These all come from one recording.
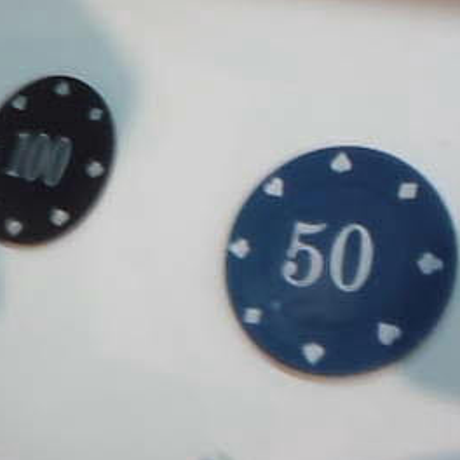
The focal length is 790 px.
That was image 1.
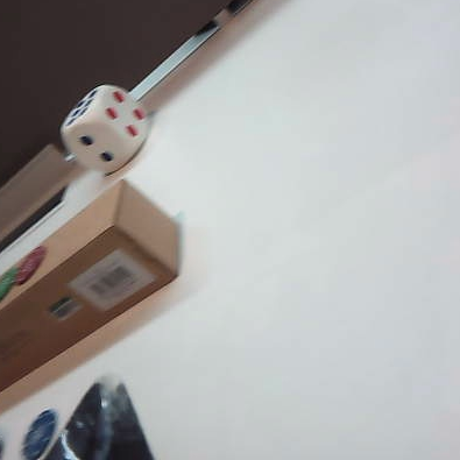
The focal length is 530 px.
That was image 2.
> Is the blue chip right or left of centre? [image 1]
right
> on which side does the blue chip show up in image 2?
left
